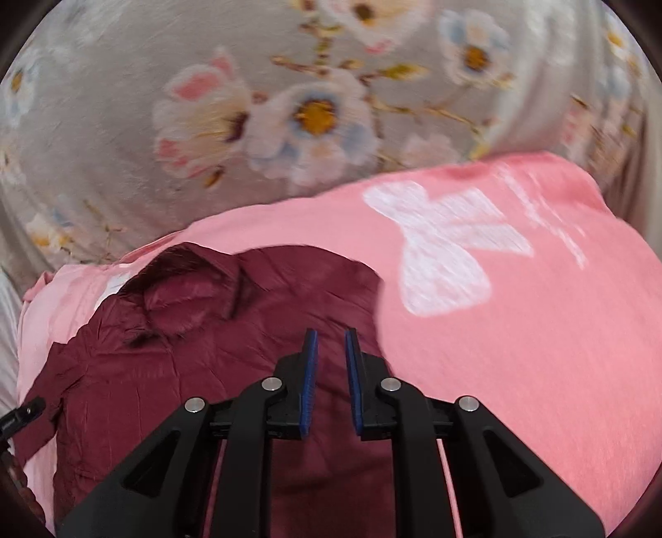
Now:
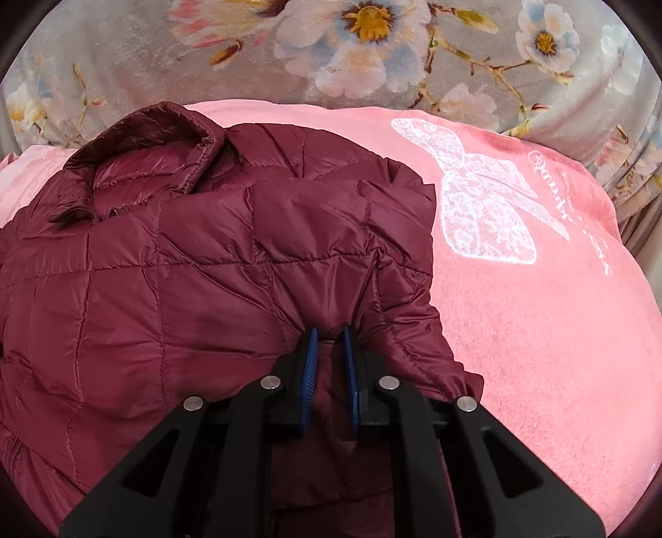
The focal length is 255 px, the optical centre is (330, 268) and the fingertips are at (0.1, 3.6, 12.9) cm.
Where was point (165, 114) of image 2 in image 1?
[189, 252]
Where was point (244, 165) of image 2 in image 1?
[259, 291]
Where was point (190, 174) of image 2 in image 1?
[227, 306]
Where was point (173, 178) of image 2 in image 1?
[215, 307]
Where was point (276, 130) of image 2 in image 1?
[273, 253]
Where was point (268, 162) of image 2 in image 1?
[274, 286]
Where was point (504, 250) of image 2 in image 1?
[458, 298]
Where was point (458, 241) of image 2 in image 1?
[416, 304]
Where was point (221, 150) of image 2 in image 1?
[241, 281]
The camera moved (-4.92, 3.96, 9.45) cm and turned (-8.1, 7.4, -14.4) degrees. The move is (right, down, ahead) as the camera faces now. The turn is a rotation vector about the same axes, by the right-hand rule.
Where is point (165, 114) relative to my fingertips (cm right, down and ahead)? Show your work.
Same point in image 1: (189, 252)
Lens distortion: too large to triangulate
Depth ~ 18.5 cm
Right of the camera ~ -17.0 cm
Down from the camera ~ -15.8 cm
Offset = (right, down, depth) - fingertips = (-17.0, -15.8, 18.5) - (0.1, 3.6, 12.9) = (-17.1, -19.4, 5.6) cm
Is that point where the fingertips would close? no
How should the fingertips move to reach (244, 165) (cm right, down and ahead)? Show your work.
Same point in image 1: (259, 291)
Lens distortion: too large to triangulate
Depth ~ 17.3 cm
Right of the camera ~ -6.4 cm
Down from the camera ~ -7.7 cm
Offset = (right, down, depth) - fingertips = (-6.4, -7.7, 17.3) - (0.1, 3.6, 12.9) = (-6.5, -11.3, 4.4) cm
Is that point where the fingertips would close? no
